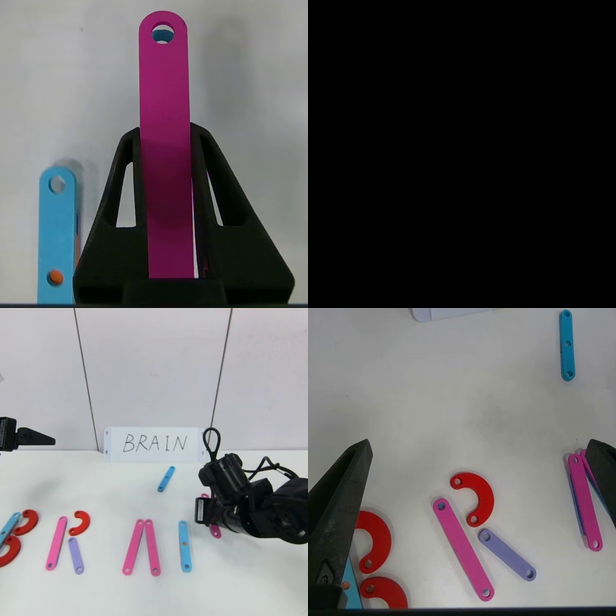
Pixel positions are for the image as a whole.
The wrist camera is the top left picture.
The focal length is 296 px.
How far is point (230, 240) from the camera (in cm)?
8.0
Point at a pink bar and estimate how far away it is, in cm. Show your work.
Location: (165, 141)
Endpoints: (140, 145), (190, 143)
Size in the image = sqrt((190 - 140)**2 + (145 - 143)**2) = 50 px
Real size ~ 2.0 cm
Distance = focal length * real size / size in the image = 296 * 2.0 / 50 = 11.8 cm
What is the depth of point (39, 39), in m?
0.171
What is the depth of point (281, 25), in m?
0.153
